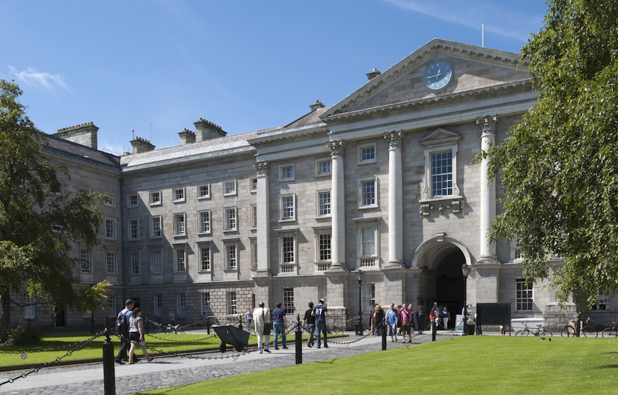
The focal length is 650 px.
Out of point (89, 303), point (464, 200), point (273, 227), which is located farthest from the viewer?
point (273, 227)

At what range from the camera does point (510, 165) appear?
64.7 ft

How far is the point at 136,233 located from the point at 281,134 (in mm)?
18360

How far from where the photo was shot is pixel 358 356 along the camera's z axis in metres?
21.7

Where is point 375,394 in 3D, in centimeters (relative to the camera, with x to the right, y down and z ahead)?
(125, 369, 1214)

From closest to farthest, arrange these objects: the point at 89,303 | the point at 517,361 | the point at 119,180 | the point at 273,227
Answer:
the point at 517,361, the point at 89,303, the point at 273,227, the point at 119,180

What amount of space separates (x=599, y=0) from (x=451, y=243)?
84.0ft

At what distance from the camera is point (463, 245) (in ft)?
134

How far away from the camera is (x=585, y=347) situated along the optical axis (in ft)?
76.4

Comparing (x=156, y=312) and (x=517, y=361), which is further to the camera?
(x=156, y=312)

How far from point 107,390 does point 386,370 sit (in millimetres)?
7315

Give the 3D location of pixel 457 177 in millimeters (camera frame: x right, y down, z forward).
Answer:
(9447, -1240, 41125)

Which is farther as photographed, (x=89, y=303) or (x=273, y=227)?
(x=273, y=227)

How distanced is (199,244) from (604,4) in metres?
41.7

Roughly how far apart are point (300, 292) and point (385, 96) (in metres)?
15.2

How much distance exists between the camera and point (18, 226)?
31734 mm

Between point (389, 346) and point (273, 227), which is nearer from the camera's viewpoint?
point (389, 346)

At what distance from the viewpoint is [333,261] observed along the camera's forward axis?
44.6 meters

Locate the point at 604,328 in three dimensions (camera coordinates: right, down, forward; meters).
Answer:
(16.25, 7.18, 35.62)

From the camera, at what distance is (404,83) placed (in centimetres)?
4331

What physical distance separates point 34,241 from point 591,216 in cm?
2550

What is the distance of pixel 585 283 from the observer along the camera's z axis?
18.1 meters

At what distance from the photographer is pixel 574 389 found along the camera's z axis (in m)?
12.3
